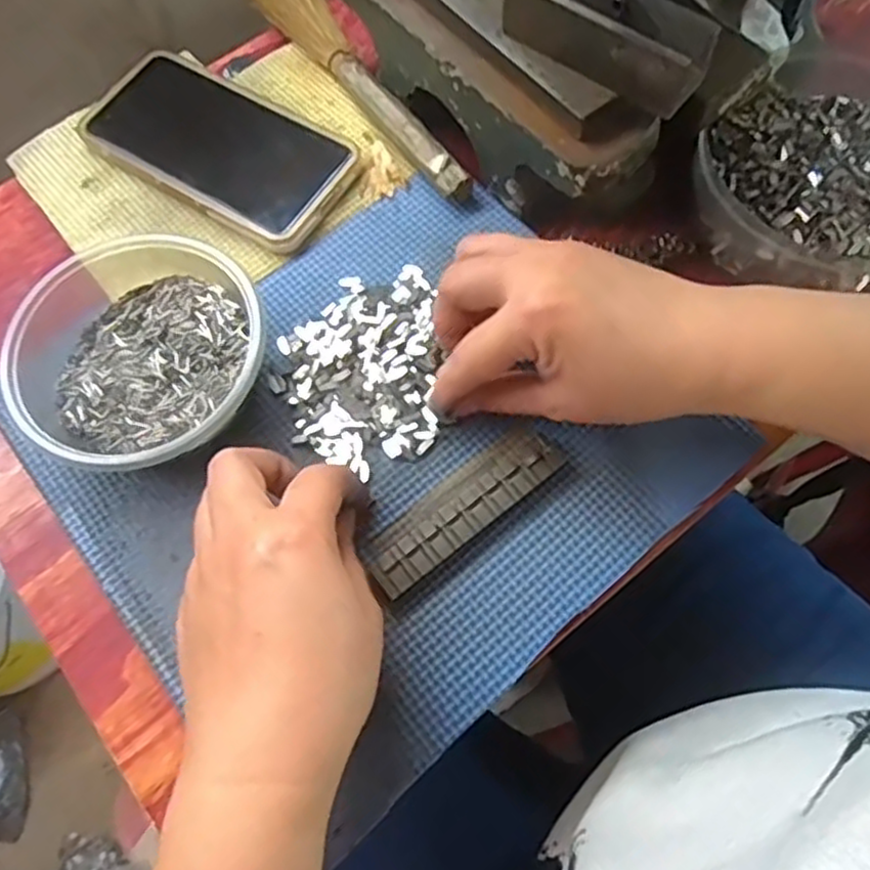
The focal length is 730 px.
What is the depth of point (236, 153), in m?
0.400
